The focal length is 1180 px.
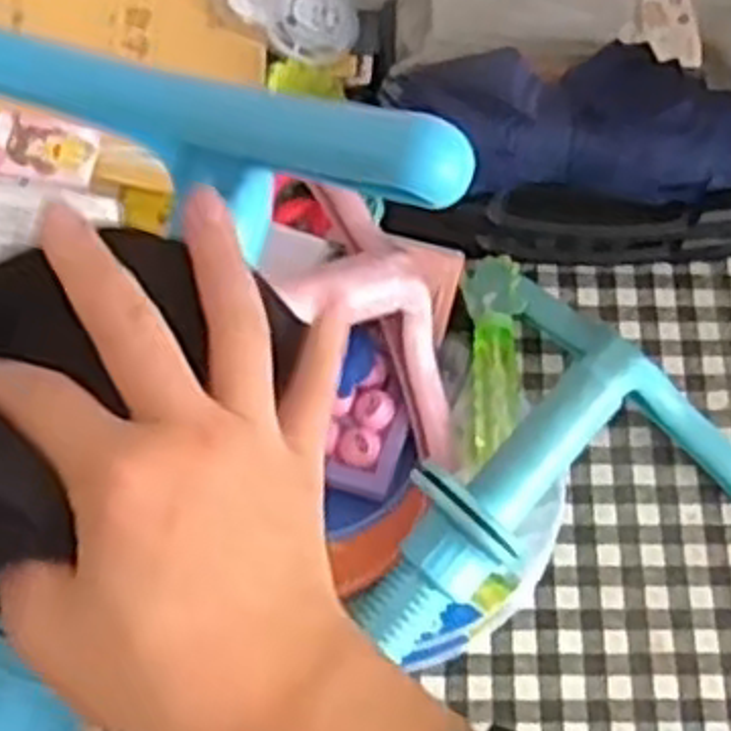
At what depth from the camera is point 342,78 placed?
2.399 feet

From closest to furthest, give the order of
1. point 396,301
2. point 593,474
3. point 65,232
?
point 65,232 < point 396,301 < point 593,474

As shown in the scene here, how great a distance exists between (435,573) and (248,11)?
35.7cm

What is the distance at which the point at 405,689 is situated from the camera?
0.993 feet

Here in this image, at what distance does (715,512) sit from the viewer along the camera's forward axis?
68.4 cm

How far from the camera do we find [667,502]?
2.256 ft

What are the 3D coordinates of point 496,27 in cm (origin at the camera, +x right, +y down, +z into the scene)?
(8.0, -20.7, 70.3)

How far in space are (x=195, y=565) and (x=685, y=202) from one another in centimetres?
47.9

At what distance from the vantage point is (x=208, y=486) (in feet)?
1.002

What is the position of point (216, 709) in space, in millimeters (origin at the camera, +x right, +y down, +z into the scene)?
(-35, 82, 296)

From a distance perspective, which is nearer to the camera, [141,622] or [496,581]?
[141,622]

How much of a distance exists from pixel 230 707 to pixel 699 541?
443 mm

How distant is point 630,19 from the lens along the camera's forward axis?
28.18 inches

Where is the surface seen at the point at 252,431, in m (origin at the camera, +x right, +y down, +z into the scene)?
(-0.030, 0.017, 0.325)

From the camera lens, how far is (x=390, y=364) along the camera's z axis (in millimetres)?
677

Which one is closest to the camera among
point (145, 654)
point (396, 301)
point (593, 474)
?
point (145, 654)

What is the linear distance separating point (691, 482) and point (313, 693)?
44.2 centimetres

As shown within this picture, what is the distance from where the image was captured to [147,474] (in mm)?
302

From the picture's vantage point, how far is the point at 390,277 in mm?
621

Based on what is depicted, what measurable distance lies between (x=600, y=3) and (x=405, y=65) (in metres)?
0.131

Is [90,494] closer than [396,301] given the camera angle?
Yes

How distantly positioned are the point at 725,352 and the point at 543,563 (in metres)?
0.184

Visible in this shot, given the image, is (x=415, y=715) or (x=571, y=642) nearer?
(x=415, y=715)
